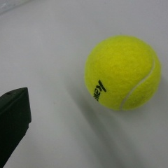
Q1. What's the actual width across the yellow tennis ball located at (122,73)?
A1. 5.8 cm

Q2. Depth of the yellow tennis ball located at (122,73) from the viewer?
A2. 10.4 cm

